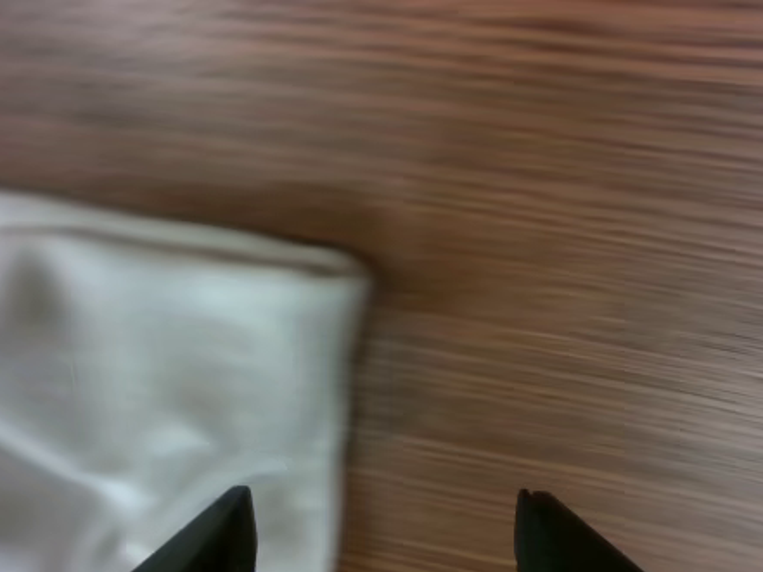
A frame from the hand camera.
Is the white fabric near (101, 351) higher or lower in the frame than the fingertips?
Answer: higher
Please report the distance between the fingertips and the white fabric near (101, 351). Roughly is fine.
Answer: 8 cm
